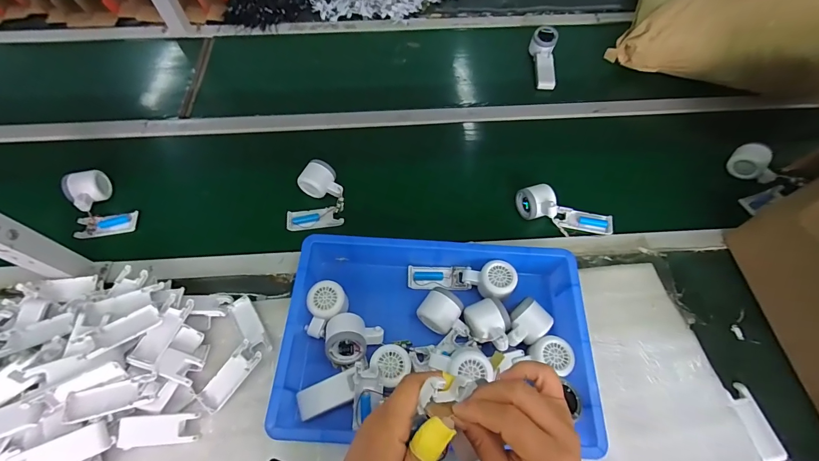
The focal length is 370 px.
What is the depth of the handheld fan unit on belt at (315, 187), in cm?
70.7
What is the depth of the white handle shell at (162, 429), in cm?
51.1
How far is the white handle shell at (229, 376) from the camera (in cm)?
55.0
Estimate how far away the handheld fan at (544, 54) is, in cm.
89.5
